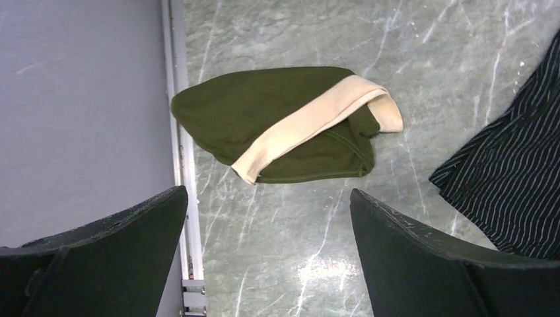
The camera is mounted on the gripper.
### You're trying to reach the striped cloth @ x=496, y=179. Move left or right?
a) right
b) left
a) right

